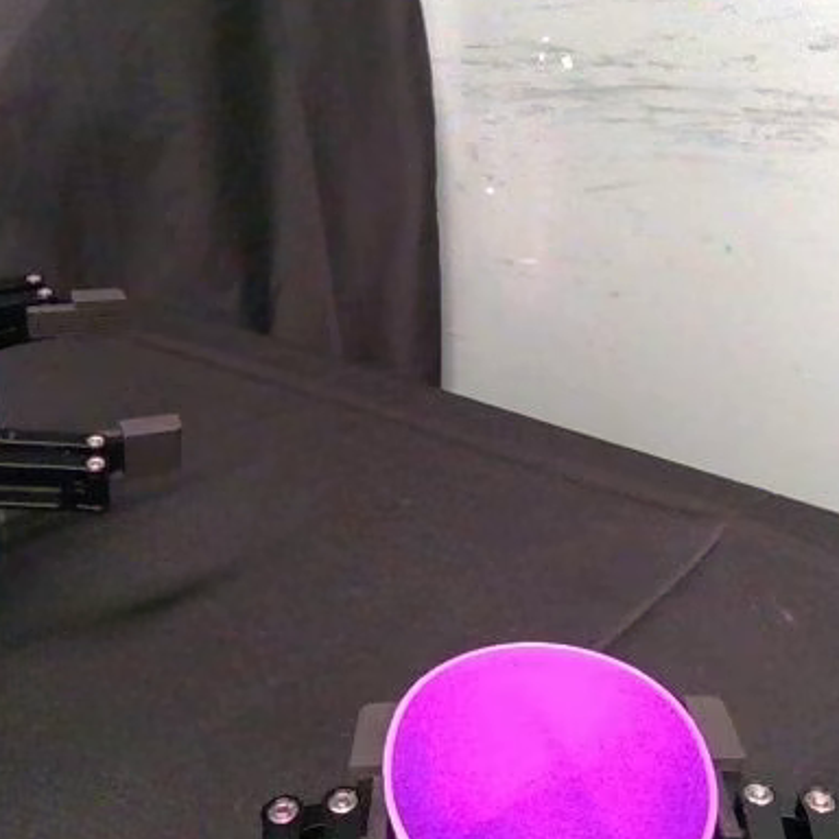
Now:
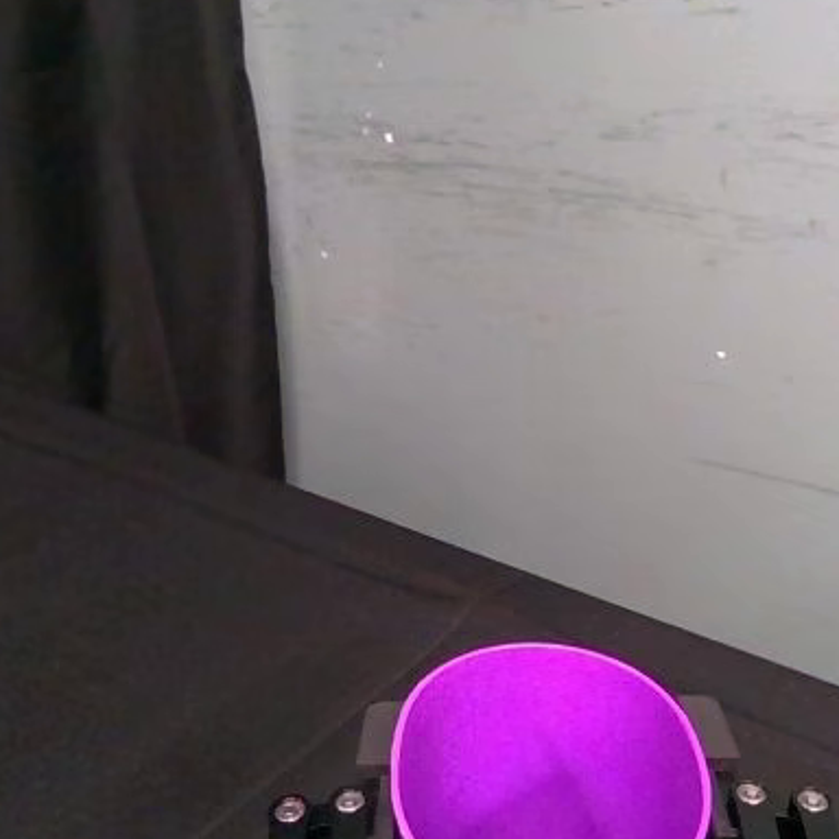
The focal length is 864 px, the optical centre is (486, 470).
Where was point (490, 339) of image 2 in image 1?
[669, 273]
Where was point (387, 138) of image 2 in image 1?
[565, 64]
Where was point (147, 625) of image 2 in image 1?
[393, 533]
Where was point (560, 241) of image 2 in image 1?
[755, 165]
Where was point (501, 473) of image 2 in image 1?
[673, 413]
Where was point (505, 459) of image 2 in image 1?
[679, 399]
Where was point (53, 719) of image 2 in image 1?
[324, 617]
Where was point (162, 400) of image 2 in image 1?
[327, 339]
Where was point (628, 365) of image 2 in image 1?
[825, 296]
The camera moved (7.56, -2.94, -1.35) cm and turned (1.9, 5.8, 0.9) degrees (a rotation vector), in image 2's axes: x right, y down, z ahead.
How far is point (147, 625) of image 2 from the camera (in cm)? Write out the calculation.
Match in image 1: (393, 533)
Lens distortion: small
With the camera's turn undone = (393, 533) rotated by (-1.9, -5.8, -0.9) degrees = (304, 565)
Parallax in x = 304 - 147 = 157 px
Pixels from centre = 304 - 486 = -182 px
Depth = (focal length * move right - pixels from centre * move ahead) / parallax = (864 * 7.56 - (-182) * (-1.35)) / 157 = (6531.84 - 245.7) / 157 = 6286.14 / 157 = 40.0 cm
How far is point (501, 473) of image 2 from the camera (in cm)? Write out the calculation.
Match in image 1: (673, 413)
Lens distortion: small
With the camera's turn undone = (673, 413) rotated by (-1.9, -5.8, -0.9) degrees = (582, 440)
Parallax in x = 582 - 501 = 81 px
Pixels from centre = 582 - 486 = 96 px
Depth = (focal length * move right - pixels from centre * move ahead) / parallax = (864 * 7.56 - 96 * (-1.35)) / 81 = (6531.84 - (-129.6)) / 81 = 6661.44 / 81 = 82.2 cm
